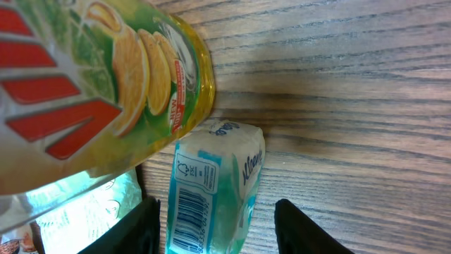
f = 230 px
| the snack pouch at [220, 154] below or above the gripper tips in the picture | above |
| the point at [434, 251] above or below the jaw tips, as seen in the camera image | below |
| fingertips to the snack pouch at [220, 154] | 3.1 cm |
